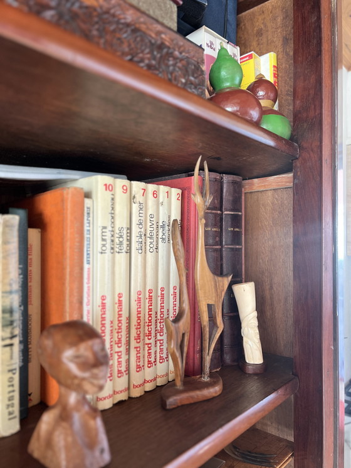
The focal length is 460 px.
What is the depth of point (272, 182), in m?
0.715
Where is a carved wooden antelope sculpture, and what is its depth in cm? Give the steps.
Location: (206, 278)
Opposite edges: (200, 156), (208, 378)
Apparent size = sqrt((208 - 200)^2 + (378 - 156)^2) = 222 px
Physical size ≈ 26.2 cm
Distance = focal length * physical size / apparent size = 460 * 26.2 / 222 = 54.3 cm
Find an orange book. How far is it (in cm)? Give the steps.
Location: (58, 260)
Opposite edges: (52, 403), (60, 189)
Apparent size = sqrt((60 - 52)^2 + (403 - 189)^2) = 214 px
Physical size ≈ 22.9 cm
Distance = focal length * physical size / apparent size = 460 * 22.9 / 214 = 49.2 cm
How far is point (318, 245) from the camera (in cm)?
60.8
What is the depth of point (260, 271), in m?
0.737
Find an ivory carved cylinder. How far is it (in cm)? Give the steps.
Location: (249, 322)
Opposite edges: (242, 283), (255, 363)
Apparent size = sqrt((255 - 242)^2 + (363 - 283)^2) = 81 px
Physical size ≈ 11.1 cm
Distance = focal length * physical size / apparent size = 460 * 11.1 / 81 = 63.0 cm
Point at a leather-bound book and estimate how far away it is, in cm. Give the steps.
Location: (232, 264)
Opposite edges: (230, 364), (232, 175)
Apparent size = sqrt((232 - 230)^2 + (364 - 175)^2) = 189 px
Physical size ≈ 26.7 cm
Distance = focal length * physical size / apparent size = 460 * 26.7 / 189 = 65.0 cm
